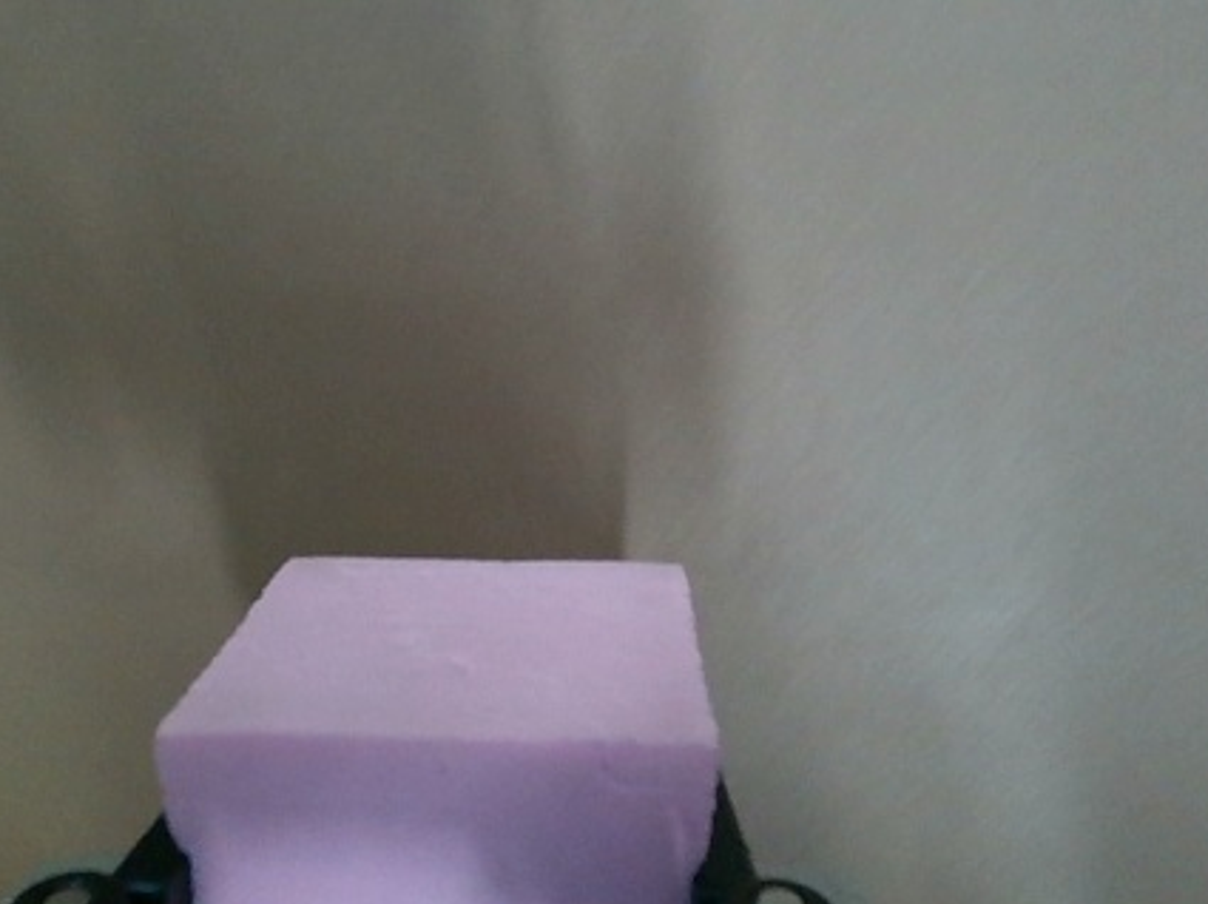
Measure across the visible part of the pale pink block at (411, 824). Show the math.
True size ≈ 6.0 cm
Edges: (171, 824), (709, 824)
Size in the image = 709 - 171 = 538 px
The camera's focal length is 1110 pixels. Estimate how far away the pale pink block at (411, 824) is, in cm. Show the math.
Distance from the camera = focal length · true size / size in the image = 1110 · 6.0 / 538 = 12.4 cm
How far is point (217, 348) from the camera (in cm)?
20.8
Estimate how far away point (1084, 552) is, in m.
0.198
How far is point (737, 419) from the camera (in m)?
0.200
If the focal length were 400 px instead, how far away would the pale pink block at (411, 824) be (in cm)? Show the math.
Distance from the camera = focal length · true size / size in the image = 400 · 6.0 / 538 = 4.5 cm
